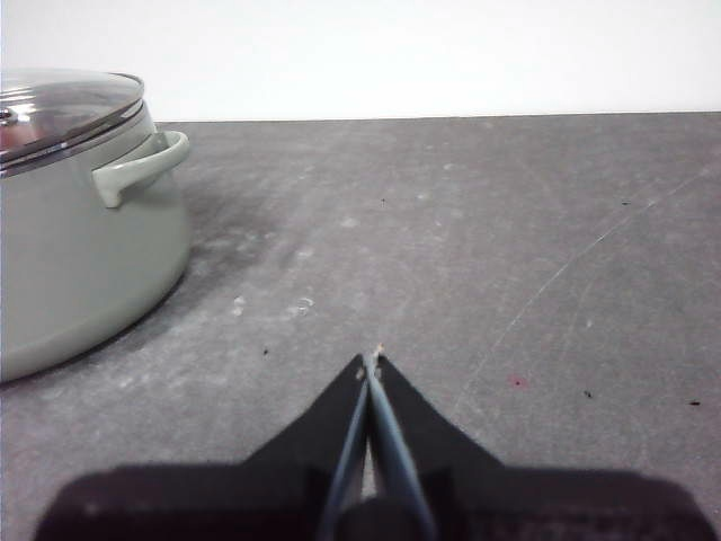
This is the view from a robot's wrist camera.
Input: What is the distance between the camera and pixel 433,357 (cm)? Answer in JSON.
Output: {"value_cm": 31.4}
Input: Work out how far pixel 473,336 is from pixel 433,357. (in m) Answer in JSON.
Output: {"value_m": 0.033}
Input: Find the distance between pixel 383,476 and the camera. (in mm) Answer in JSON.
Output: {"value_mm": 104}
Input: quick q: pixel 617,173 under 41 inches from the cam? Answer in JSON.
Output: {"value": true}
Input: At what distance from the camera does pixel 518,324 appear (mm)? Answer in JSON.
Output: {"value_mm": 334}
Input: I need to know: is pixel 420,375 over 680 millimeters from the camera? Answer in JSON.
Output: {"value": false}
